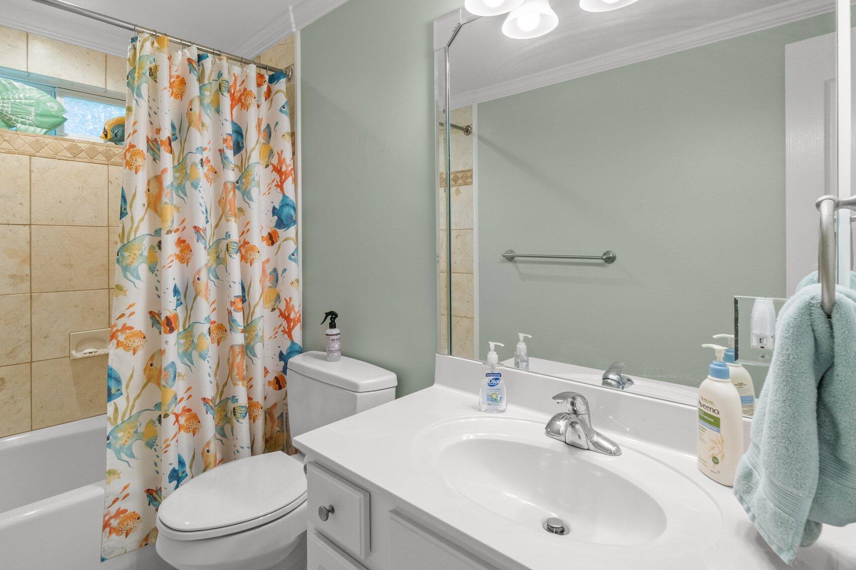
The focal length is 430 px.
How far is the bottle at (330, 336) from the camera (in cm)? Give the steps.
Edges: (329, 310), (335, 361)
Actual span ≈ 20.5 cm
Apparent span = √((335 − 329)² + (361 − 310)²) = 51 px
Depth = focal length × actual span ÷ apparent span = 430 × 20.5 ÷ 51 = 172.8 cm
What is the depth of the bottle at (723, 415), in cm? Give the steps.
Edges: (721, 359), (721, 484)
Actual span ≈ 23.6 cm
Apparent span = 484 − 359 = 125 px
Depth = focal length × actual span ÷ apparent span = 430 × 23.6 ÷ 125 = 81.2 cm
